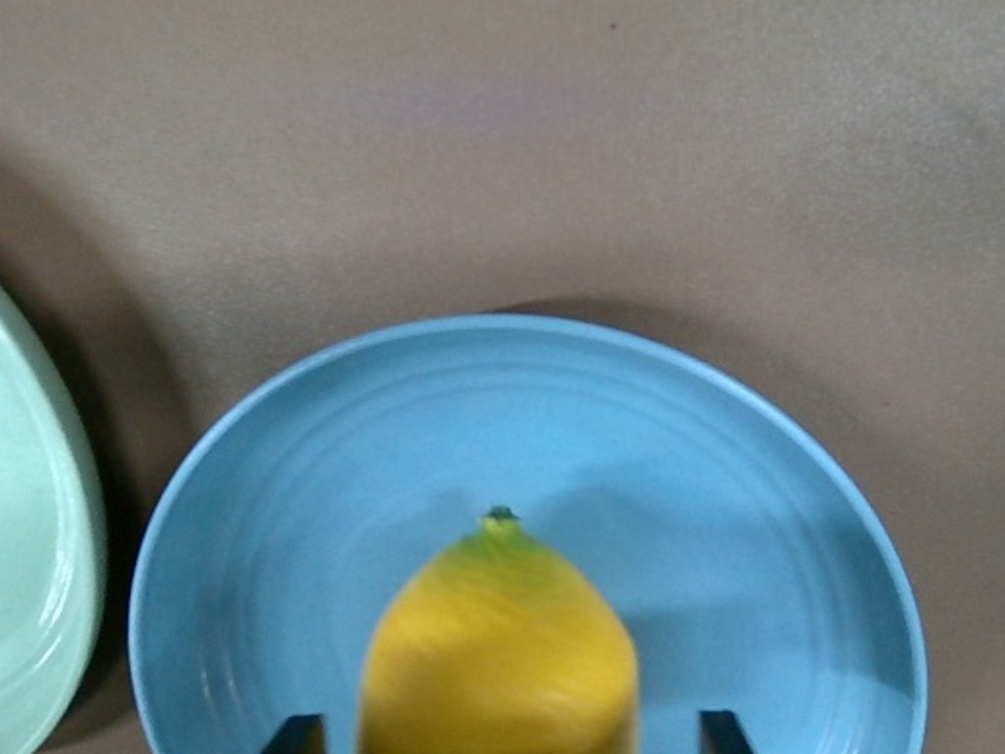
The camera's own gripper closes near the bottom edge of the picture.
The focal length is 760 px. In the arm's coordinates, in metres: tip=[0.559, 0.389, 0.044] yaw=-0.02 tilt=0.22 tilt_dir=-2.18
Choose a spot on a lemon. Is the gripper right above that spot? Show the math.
Lemon: pixel (495, 747)
Spot straight below the gripper: (514, 733)
Offset right in the image ≈ 0.000 m
Offset up in the image ≈ 0.011 m
Image right, in the arm's axes = (cos(yaw), sin(yaw)) = (cos(-0.02), sin(-0.02)) = (1.000, -0.020)
Image up, in the arm's axes = (-sin(yaw), cos(yaw)) = (0.020, 1.000)
Move = offset right × image right + offset up × image up = 0.000 × (1.000, -0.020) + 0.011 × (0.020, 1.000) = (0.000, 0.011) m
Target = tip + move = (0.559, 0.389) + (0.000, 0.011) = (0.559, 0.400) m
Length of the move = √(0.000² + 0.011²) = 0.011 m
Lined up (within 0.02 m)? 0.011 < 0.02, so yes
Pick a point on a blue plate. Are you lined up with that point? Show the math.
Blue plate: pixel (750, 573)
Spot straight below the gripper: (514, 733)
Offset right in the image ≈ 0.052 m
Offset up in the image ≈ 0.027 m
Image right, in the arm's axes = (cos(yaw), sin(yaw)) = (cos(-0.02), sin(-0.02)) = (1.000, -0.020)
Image up, in the arm's axes = (-sin(yaw), cos(yaw)) = (0.020, 1.000)
Move = offset right × image right + offset up × image up = 0.052 × (1.000, -0.020) + 0.027 × (0.020, 1.000) = (0.053, 0.026) m
Target = tip + move = (0.559, 0.389) + (0.053, 0.026) = (0.612, 0.415) m
Length of the move = √(0.053² + 0.026²) = 0.059 m
Lined up (within 0.02 m)? 0.059 ≥ 0.02, so no
